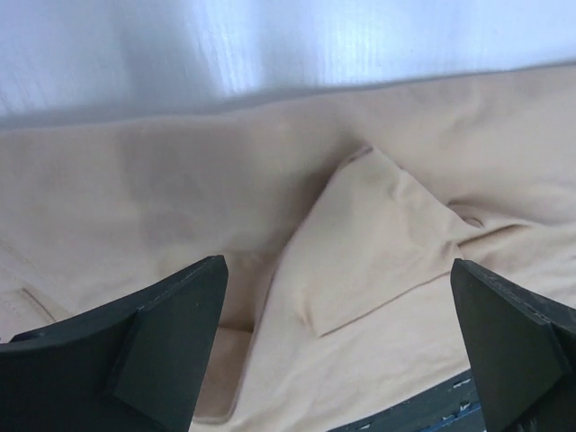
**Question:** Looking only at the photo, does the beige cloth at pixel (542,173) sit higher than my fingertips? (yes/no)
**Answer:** Yes.

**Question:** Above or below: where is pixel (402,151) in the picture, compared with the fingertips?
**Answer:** Above.

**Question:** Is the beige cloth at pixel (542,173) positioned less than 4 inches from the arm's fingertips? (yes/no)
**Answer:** No.

